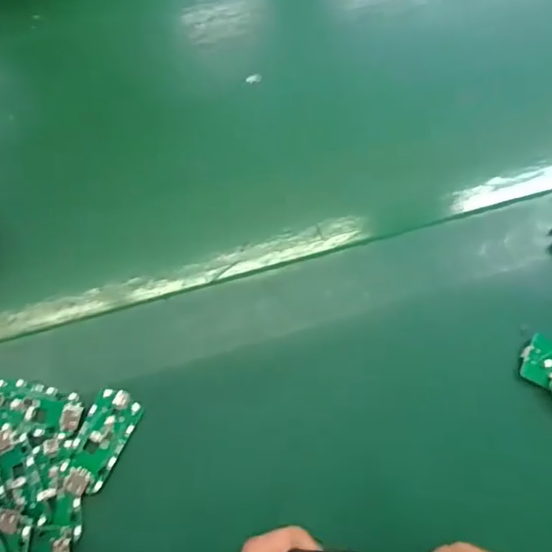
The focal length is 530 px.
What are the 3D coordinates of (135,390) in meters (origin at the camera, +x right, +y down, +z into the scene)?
(-0.096, 0.075, 0.358)

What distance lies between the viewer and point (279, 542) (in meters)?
0.314

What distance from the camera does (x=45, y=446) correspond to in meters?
0.344

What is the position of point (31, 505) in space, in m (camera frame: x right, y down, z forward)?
(-0.153, 0.140, 0.334)

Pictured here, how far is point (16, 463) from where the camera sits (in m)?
0.340

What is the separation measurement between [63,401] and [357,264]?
22.7 cm

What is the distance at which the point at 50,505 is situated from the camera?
0.335 meters

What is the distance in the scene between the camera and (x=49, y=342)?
359mm

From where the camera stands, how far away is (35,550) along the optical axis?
324 mm

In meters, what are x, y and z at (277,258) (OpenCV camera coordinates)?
(-0.001, -0.016, 0.409)

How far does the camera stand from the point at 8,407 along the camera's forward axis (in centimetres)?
34.7

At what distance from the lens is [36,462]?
341mm

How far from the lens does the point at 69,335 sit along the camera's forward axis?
0.358 meters
